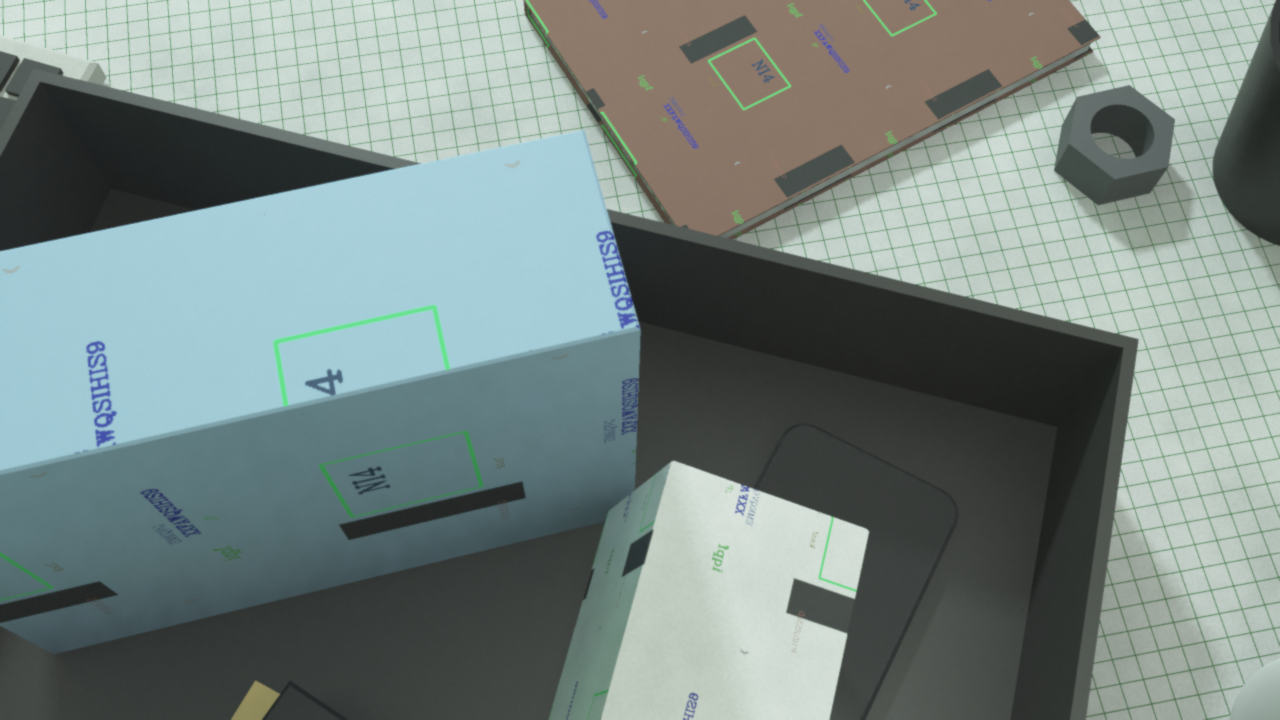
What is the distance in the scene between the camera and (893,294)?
447 mm

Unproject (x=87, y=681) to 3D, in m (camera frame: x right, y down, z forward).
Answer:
(-0.185, 0.108, 0.464)

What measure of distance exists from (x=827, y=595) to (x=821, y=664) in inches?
0.78

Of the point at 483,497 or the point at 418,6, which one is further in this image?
the point at 418,6

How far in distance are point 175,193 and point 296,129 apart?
0.184ft

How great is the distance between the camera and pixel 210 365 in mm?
338

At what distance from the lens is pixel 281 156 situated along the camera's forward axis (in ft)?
1.557

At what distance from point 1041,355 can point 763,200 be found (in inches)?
5.03

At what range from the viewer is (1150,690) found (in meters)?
0.471

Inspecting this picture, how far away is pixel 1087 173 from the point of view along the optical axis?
1.760 ft

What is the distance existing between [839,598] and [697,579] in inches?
1.70

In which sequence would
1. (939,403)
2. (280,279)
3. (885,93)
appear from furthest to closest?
(885,93) → (939,403) → (280,279)

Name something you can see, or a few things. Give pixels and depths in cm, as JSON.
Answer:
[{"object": "box", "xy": [310, 391], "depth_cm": 33.6}]

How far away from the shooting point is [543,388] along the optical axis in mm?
363

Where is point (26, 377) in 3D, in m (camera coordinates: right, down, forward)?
(-0.149, 0.004, 0.336)

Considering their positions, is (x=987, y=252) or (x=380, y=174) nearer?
(x=380, y=174)

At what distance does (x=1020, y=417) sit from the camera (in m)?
0.506

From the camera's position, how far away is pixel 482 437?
0.384 meters
